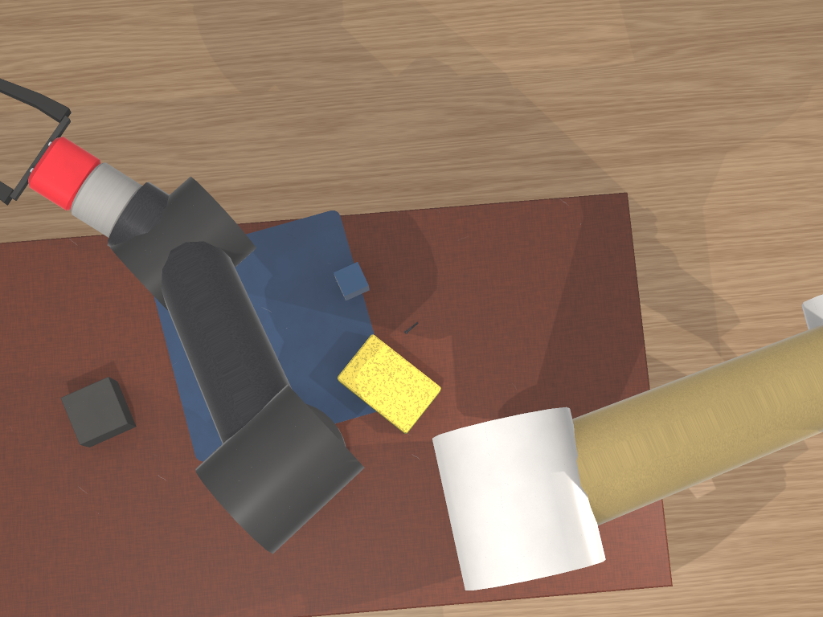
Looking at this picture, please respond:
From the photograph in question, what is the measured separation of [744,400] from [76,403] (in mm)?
875

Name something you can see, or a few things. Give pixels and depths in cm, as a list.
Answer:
- box (98, 412): 156.7 cm

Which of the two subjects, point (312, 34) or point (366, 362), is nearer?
point (366, 362)

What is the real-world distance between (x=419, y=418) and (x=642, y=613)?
78.6cm

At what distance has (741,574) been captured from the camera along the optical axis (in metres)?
2.196

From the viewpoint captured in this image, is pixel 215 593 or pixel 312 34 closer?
pixel 215 593

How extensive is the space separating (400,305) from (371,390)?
4.77 inches

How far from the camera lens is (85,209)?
1349 millimetres

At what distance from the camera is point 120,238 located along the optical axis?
1348 mm

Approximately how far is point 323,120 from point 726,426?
146.0 centimetres

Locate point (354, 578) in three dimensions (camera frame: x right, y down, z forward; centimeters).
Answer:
(-7.0, 33.4, 158.3)

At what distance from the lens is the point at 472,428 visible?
0.942 m

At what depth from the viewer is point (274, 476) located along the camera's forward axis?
1133mm

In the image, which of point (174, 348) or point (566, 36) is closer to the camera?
point (174, 348)

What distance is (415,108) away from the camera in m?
2.339

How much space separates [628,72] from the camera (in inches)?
92.54

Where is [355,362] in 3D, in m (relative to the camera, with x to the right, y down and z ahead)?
(-0.070, 0.068, 1.599)

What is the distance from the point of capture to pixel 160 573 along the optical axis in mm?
1585
